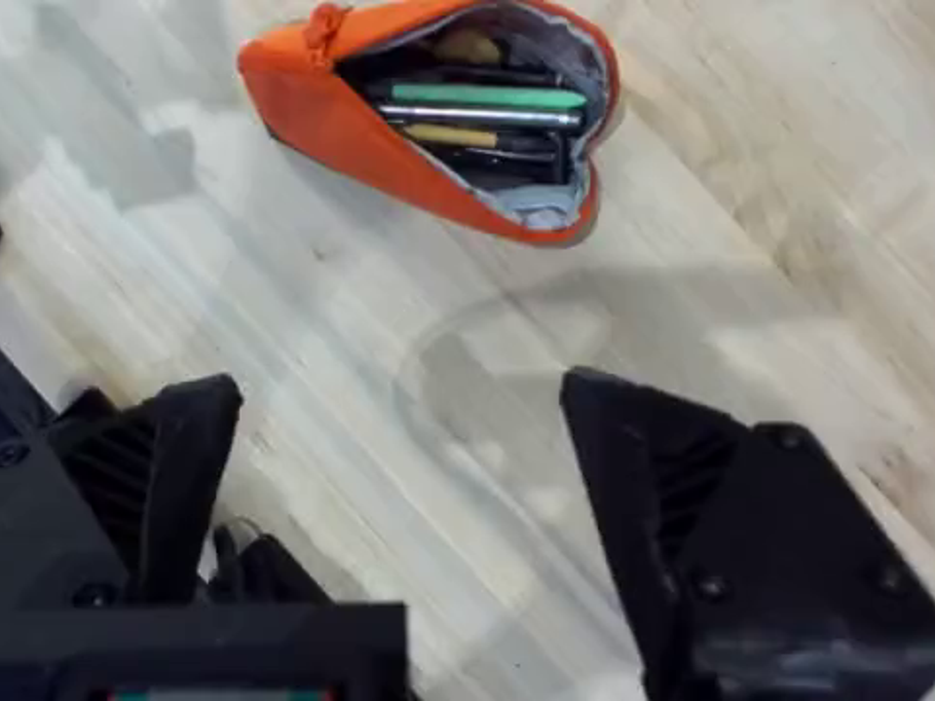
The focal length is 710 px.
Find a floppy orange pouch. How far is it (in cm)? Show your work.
Position in the image: (306, 65)
Endpoints: (240, 67), (600, 133)
Apparent size = sqrt((600 - 240)^2 + (133 - 67)^2) = 366 px
True size ≈ 21.5 cm
Distance from the camera = focal length * true size / apparent size = 710 * 21.5 / 366 = 41.7 cm
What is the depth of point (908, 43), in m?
0.409
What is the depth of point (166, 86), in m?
0.497
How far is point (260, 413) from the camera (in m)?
0.516
